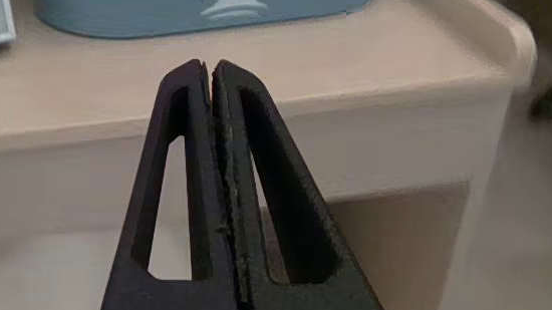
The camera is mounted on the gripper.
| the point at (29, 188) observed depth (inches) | 17.8 |
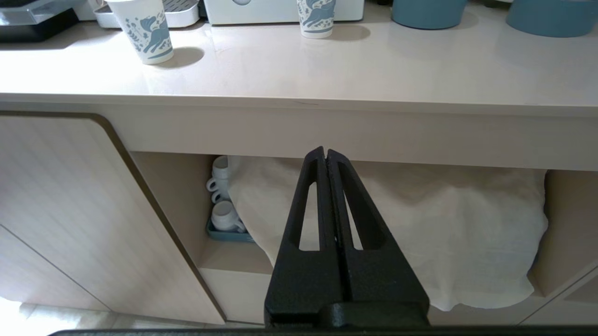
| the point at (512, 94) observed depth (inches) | 14.0 |
